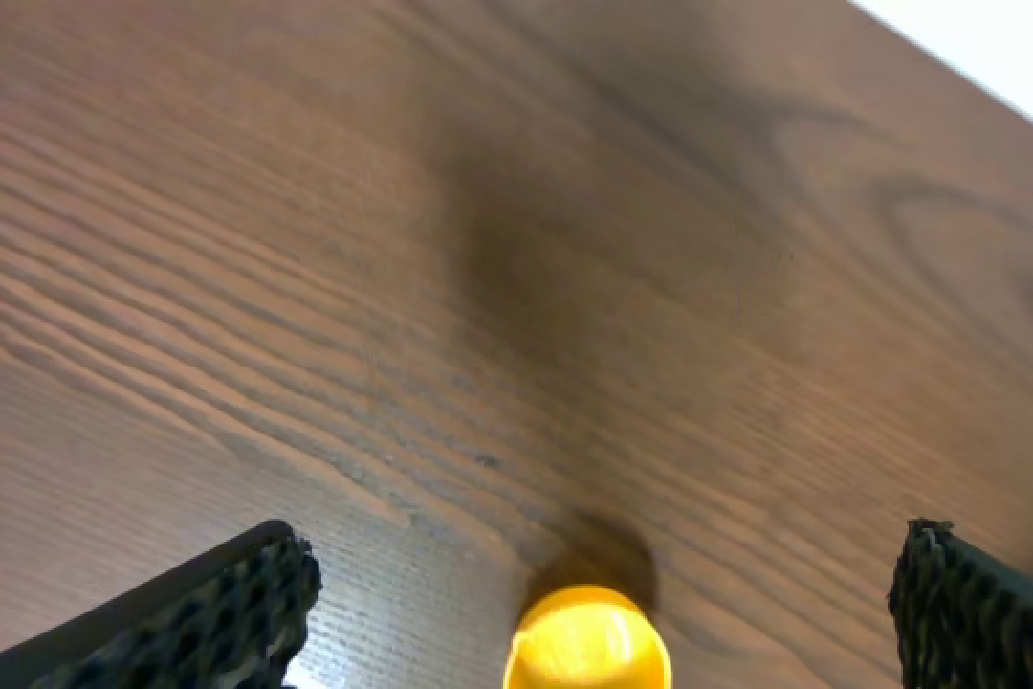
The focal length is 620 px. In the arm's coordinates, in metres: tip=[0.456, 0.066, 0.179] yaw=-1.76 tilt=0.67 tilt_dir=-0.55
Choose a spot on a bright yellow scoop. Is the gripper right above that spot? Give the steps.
Bright yellow scoop: pixel (588, 642)
Going straight down, the gripper lands at: (493, 488)
Error right in the picture ≈ 0.042 m
Error up in the picture ≈ -0.063 m
Picture right, in the arm's axes = (cos(yaw), sin(yaw)) = (cos(-1.76), sin(-1.76)) = (-0.188, -0.982)
Picture up, in the arm's axes = (-sin(yaw), cos(yaw)) = (0.982, -0.188)
Move = error right × picture right + error up × picture up = 0.042 × (-0.188, -0.982) + (-0.063) × (0.982, -0.188) = (-0.070, -0.029) m
New position = tip + move = (0.456, 0.066) + (-0.070, -0.029) = (0.386, 0.037) m
Length of the move = √((-0.070)² + (-0.029)²) = 0.076 m
Lined up (within 0.02 m)? 0.076 ≥ 0.02, so no
